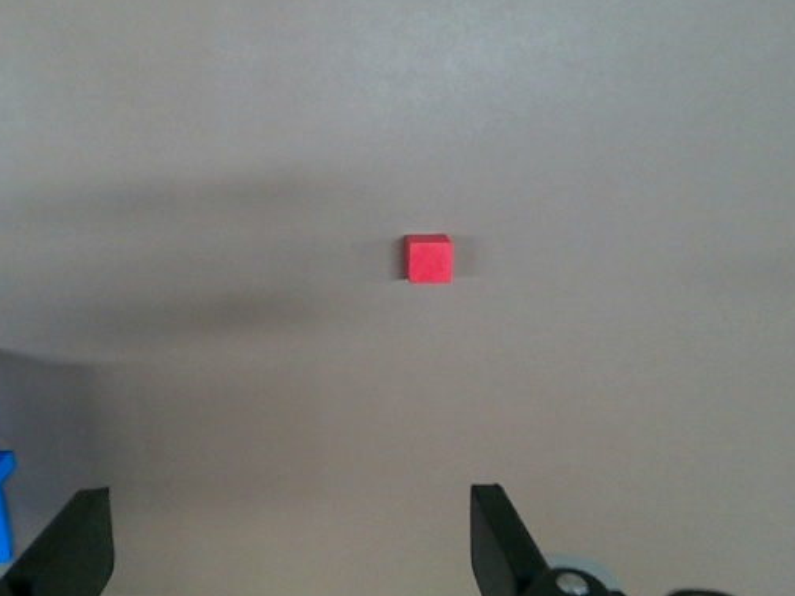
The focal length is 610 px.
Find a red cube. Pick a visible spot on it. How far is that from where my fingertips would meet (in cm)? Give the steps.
Where the fingertips would meet: at (291, 497), depth ≈ 16.4 cm
Red cube: at (428, 249), depth ≈ 50.1 cm
Forward = object depth - fingertip depth = 50.1 - 16.4 = 33.7 cm
Right of the fingertips ≈ 9.0 cm
Down from the fingertips ≈ -8.1 cm
Distance = √(forward² + right² + down²) = √(33.7² + 9.0² + (-8.1)²) = 35.8 cm
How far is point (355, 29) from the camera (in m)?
0.486
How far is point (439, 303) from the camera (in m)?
0.544
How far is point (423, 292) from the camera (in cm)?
54.2
